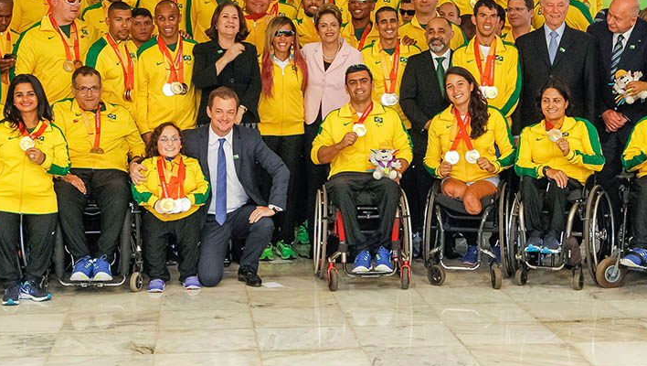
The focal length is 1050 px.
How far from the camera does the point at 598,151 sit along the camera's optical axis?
587 cm

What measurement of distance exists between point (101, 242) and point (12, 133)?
2.49 feet

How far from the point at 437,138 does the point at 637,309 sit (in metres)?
1.49

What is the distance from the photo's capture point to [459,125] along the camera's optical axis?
600 cm

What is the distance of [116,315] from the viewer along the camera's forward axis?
515 centimetres

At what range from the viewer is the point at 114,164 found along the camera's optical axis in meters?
5.90

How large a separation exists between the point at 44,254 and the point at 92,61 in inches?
54.5

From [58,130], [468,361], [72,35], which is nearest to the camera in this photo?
[468,361]

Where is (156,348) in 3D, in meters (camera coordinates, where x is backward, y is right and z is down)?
(-4.54, -0.72, 0.71)

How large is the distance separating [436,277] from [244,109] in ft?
5.00

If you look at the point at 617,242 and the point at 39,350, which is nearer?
the point at 39,350

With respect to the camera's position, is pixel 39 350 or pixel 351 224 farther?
pixel 351 224

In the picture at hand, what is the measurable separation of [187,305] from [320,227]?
875 mm

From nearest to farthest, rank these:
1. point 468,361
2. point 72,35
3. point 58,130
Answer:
1. point 468,361
2. point 58,130
3. point 72,35

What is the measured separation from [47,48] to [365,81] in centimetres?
201

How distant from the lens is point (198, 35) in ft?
24.4

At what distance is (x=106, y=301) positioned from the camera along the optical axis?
5.46 metres

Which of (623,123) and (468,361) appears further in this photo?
(623,123)

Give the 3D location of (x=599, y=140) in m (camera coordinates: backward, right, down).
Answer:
(-6.28, 1.63, -0.25)

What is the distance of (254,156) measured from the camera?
5.96 metres

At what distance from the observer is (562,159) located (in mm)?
5876

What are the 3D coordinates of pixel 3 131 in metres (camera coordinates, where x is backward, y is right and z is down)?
(-5.44, -1.67, -0.27)

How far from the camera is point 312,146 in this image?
6174 mm
